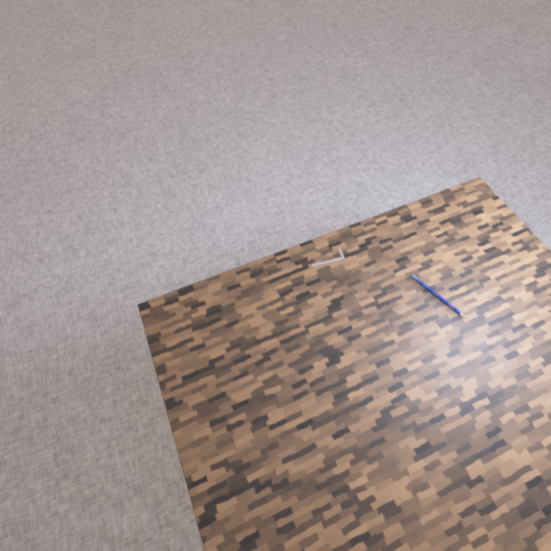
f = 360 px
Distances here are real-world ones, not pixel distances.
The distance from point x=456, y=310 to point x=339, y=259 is 275 mm.
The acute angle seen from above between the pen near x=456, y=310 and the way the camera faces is 42 degrees.
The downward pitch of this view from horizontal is 61 degrees.
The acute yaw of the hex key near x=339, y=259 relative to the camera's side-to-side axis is 15 degrees.
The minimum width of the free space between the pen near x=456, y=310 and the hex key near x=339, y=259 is 155 mm.
